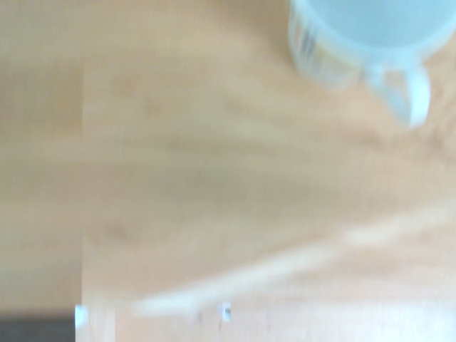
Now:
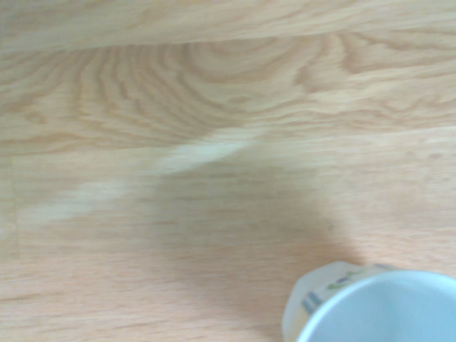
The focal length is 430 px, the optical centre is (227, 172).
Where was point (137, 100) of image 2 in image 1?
out of view
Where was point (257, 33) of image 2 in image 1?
out of view
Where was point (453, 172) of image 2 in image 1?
out of view
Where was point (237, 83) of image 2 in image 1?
out of view
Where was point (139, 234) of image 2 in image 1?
out of view
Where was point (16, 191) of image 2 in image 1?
out of view
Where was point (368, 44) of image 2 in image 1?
out of view
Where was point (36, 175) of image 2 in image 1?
out of view
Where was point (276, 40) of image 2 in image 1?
out of view
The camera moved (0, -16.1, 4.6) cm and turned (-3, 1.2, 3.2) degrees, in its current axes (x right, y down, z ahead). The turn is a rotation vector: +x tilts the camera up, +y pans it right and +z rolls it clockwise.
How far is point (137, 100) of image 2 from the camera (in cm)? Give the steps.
Same point in image 1: out of view, so can't triangulate
Depth ≈ 21.9 cm
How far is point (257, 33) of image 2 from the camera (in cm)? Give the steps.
Same point in image 1: out of view, so can't triangulate
Depth ≈ 22.1 cm
